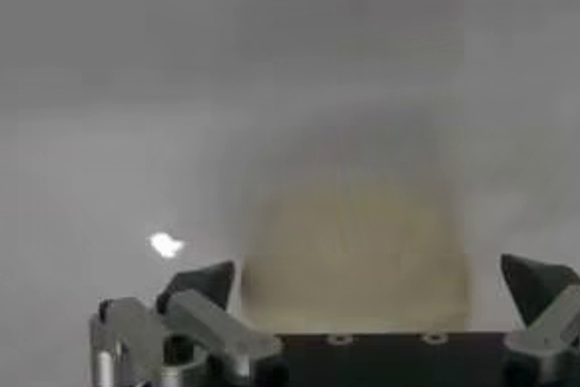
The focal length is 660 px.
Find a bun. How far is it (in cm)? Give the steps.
Pixel: (355, 254)
Opposite edges: (245, 258), (466, 254)
Size in the image = sqrt((466 - 245)^2 + (258 - 254)^2) = 221 px
Physical size: about 8.1 cm
Distance = focal length * physical size / size in the image = 660 * 8.1 / 221 = 24.2 cm
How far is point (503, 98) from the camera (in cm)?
23.9
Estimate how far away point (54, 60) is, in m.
0.216
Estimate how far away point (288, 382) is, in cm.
15.0
